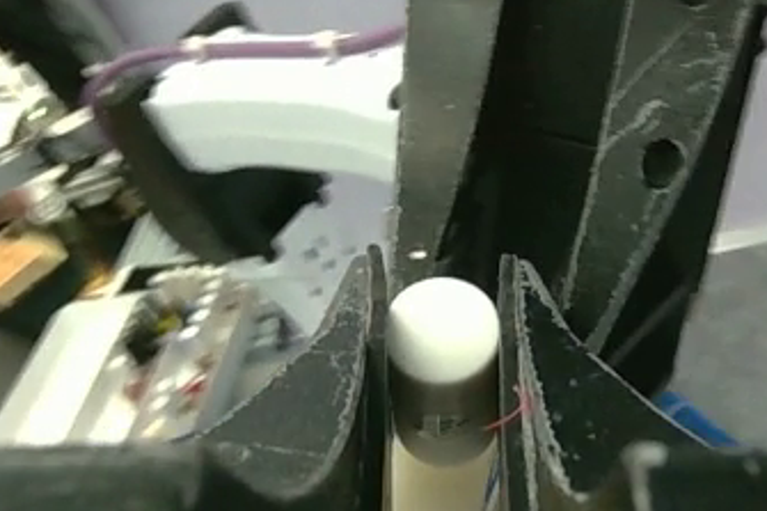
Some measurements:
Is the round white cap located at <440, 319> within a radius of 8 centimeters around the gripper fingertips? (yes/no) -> Yes.
